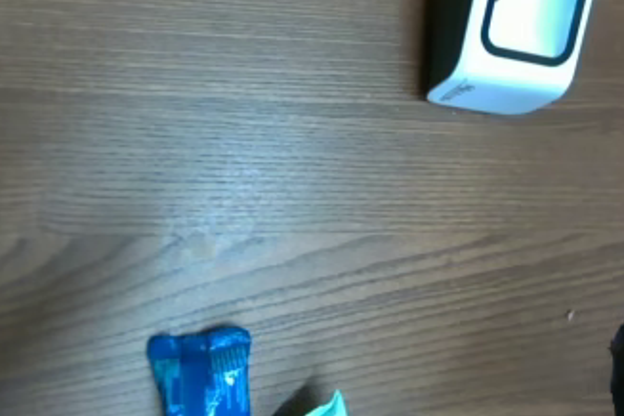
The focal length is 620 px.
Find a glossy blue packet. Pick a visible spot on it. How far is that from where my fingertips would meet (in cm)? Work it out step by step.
Where the fingertips would meet: at (276, 342), depth ≈ 9.5 cm
Glossy blue packet: at (197, 361), depth ≈ 36.8 cm
Forward = object depth − fingertip depth = 36.8 − 9.5 = 27.3 cm
Right of the fingertips ≈ -5.0 cm
Down from the fingertips ≈ 10.8 cm
Distance = √(forward² + right² + down²) = √(27.3² + (-5.0)² + 10.8²) = 29.8 cm
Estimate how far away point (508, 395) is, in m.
0.443
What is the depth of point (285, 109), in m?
0.430
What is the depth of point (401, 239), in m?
0.438
